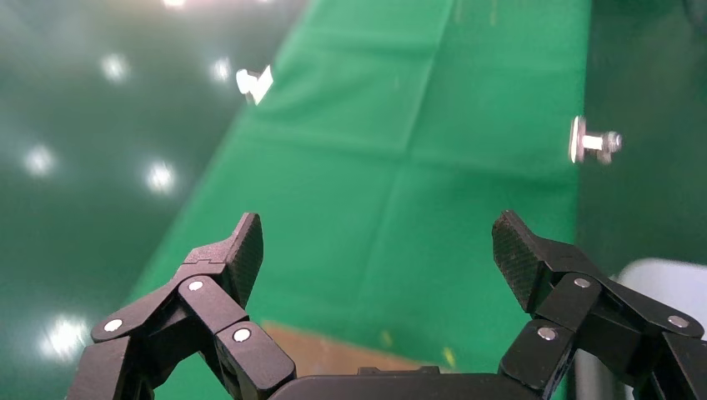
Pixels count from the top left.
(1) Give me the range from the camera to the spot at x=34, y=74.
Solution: 57.3 centimetres
